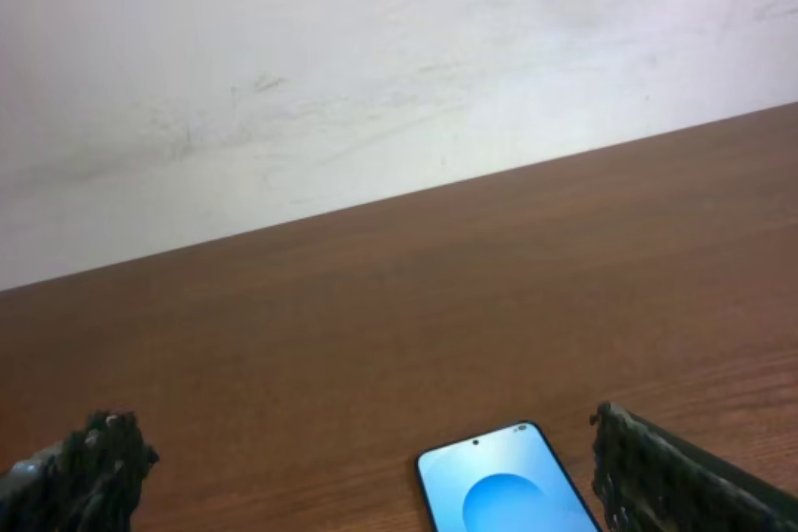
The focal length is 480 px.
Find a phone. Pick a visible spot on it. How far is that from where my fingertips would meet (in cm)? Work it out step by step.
Where the fingertips would meet: at (369, 436), depth ~ 9.5 cm
Phone: at (498, 488), depth ~ 25.2 cm
Forward = object depth - fingertip depth = 25.2 - 9.5 = 15.7 cm
Right of the fingertips ~ 6.7 cm
Down from the fingertips ~ 8.3 cm
Straight-line distance = sqrt(forward**2 + right**2 + down**2) = sqrt(15.7**2 + 6.7**2 + 8.3**2) = 19.0 cm
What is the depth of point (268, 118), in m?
0.557
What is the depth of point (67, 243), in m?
0.603
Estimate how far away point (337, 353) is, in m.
0.385
